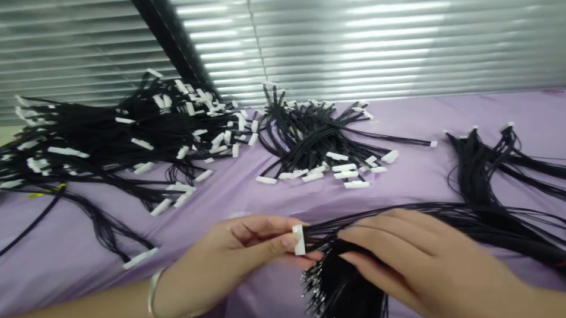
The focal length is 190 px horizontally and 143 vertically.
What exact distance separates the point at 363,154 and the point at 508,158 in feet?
0.716

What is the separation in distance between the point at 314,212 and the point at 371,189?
0.305ft

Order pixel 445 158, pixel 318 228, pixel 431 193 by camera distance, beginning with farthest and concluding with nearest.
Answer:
pixel 445 158 → pixel 431 193 → pixel 318 228

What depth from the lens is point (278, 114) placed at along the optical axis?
44.6cm

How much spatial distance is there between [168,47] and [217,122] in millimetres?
219

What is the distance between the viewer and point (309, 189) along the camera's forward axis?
265 mm

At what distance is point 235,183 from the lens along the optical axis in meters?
0.292

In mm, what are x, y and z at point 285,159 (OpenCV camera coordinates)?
(5, 2, 314)

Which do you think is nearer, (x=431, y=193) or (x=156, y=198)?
(x=431, y=193)

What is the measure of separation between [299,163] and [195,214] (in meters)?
0.171

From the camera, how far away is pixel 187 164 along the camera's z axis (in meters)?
0.346

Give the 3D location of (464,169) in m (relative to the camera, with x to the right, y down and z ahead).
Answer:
(0.266, 0.020, 0.246)

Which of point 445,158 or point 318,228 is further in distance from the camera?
point 445,158

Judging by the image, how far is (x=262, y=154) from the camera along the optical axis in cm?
35.1

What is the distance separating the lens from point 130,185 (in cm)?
32.0

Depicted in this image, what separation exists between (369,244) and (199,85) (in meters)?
0.530

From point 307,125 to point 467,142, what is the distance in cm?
28.8

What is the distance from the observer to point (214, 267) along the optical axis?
13.1cm

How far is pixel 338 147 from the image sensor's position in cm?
31.1

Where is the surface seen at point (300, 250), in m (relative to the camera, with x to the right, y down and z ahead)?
(0.015, 0.103, 0.148)

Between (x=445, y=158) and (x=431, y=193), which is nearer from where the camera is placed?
(x=431, y=193)

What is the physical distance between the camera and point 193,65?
0.467 m

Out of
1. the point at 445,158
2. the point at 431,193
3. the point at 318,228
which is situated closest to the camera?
the point at 318,228
